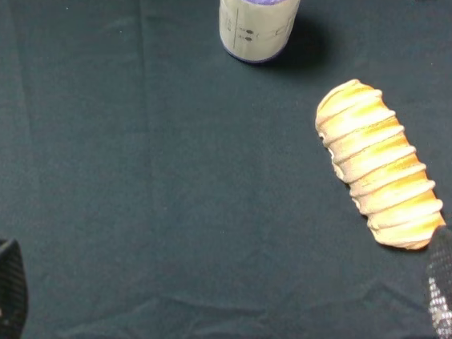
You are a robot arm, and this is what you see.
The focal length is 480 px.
If the gripper were to line up with the loaf seen at (379, 164), would it shift left or right?
Answer: right
How far does the hand need to go straight ahead to be even with the loaf seen at (379, 164)?
Answer: 24.7cm
